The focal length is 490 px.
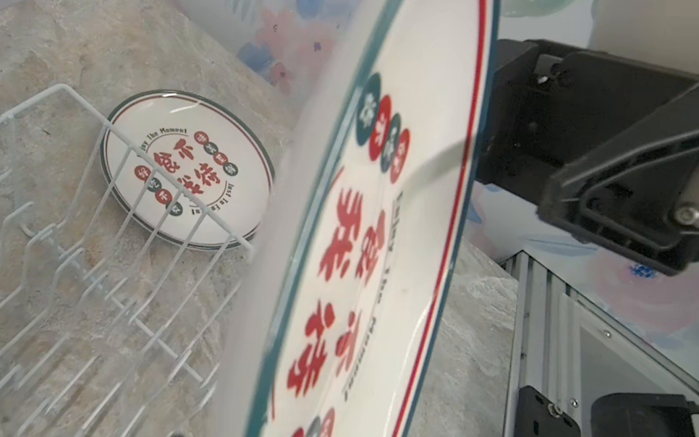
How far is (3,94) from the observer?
416 millimetres

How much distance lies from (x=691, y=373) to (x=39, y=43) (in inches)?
36.98

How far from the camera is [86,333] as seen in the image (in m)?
0.36

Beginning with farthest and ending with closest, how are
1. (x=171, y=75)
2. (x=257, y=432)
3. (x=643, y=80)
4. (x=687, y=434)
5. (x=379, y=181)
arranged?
(x=171, y=75), (x=687, y=434), (x=643, y=80), (x=379, y=181), (x=257, y=432)

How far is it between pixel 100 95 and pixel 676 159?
486mm

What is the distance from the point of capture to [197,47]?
0.63 meters

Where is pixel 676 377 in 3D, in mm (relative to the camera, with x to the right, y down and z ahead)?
(412, 194, 829)

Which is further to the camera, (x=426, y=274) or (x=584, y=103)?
(x=584, y=103)

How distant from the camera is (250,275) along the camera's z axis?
0.07m

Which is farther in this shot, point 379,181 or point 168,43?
point 168,43

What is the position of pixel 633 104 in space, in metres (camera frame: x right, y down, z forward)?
(0.108, -0.045, 0.237)

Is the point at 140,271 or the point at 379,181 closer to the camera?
the point at 379,181

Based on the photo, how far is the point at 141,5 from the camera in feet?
2.00

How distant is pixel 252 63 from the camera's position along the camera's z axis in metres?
0.73

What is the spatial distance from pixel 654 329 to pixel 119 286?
0.72m

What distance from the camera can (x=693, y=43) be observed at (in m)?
0.23

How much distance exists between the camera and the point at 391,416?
0.21 meters

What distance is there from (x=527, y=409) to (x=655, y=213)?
427 millimetres

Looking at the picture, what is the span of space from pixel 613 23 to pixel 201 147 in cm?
40.0

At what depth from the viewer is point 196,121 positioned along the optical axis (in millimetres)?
547

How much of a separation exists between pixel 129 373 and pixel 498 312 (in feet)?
1.54

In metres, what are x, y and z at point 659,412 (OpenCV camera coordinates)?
(0.228, 0.139, 0.482)

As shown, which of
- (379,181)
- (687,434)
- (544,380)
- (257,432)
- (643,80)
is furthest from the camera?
(544,380)
